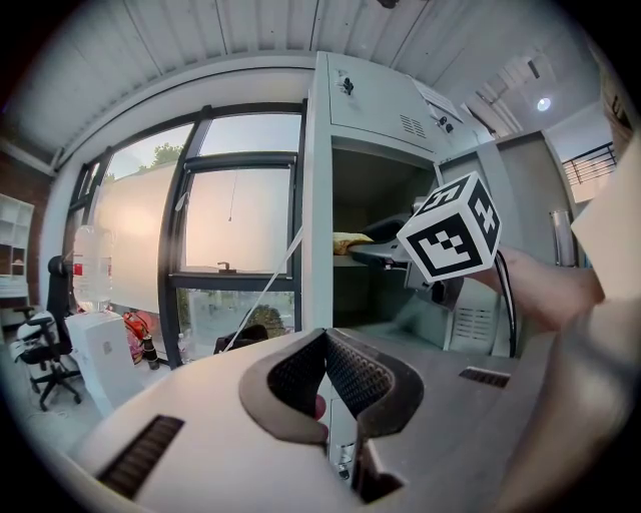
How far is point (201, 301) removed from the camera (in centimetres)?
87.3

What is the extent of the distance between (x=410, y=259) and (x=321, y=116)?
294 millimetres

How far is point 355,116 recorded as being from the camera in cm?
23.8

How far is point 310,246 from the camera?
8.12 inches

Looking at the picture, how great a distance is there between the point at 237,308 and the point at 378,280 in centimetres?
88.9

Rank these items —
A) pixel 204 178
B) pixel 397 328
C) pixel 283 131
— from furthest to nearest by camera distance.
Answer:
1. pixel 283 131
2. pixel 204 178
3. pixel 397 328

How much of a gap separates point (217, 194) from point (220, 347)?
3.060ft

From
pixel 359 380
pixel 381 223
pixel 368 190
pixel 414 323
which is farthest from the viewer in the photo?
pixel 368 190

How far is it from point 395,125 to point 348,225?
1.360ft

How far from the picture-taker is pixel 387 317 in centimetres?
48.7

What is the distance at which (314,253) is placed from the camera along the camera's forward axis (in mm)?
203

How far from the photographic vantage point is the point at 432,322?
0.960 feet

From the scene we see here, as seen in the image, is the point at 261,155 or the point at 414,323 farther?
the point at 261,155

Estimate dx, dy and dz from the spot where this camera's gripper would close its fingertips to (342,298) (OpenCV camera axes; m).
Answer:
(0.077, 0.124, 0.506)

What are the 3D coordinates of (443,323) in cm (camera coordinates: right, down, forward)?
(26.4, 14.7, 26.1)

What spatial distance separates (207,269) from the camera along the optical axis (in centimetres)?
85.3

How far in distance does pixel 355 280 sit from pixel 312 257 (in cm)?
46.4

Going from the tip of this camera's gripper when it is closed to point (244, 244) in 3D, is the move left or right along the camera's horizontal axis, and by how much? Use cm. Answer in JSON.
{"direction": "left", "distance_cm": 49.3}

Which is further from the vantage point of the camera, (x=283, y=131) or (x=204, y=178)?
(x=283, y=131)

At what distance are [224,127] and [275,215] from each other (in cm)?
99.2

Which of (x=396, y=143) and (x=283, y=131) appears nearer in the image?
(x=396, y=143)

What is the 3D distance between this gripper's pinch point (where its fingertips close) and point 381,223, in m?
0.19

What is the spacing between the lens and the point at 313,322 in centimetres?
19.6

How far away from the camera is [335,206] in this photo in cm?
60.8

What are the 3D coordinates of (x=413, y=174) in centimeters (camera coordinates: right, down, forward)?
(24.6, -21.9, 34.3)

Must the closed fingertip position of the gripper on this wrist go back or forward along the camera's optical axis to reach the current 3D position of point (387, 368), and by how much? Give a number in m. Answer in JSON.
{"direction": "back", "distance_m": 0.057}

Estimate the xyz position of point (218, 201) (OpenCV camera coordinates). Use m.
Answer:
(-0.697, -0.366, 0.879)
